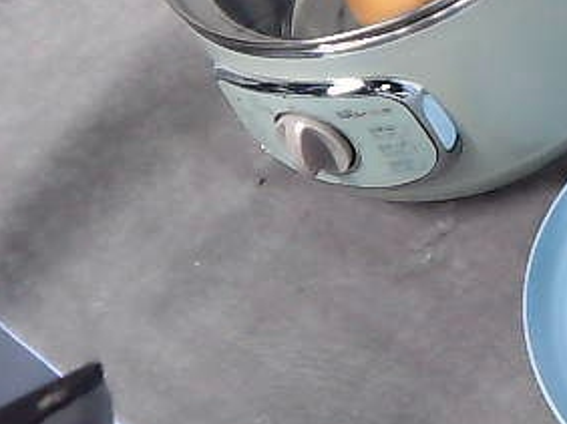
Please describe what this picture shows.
A pale green cooking appliance with a control dial and an orange item inside stands on a grey surface, with part of a blue round dish at the right edge and a dark object at the lower left.

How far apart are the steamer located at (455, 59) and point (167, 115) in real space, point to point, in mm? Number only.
293

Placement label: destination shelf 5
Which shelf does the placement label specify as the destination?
Shelf 5

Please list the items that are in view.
Pale green cooking appliance, blue round dish, dark object at lower left, grey surface

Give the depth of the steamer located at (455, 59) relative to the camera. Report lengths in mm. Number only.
364

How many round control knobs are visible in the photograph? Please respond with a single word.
One

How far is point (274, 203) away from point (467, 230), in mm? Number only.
125

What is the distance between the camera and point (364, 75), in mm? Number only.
374

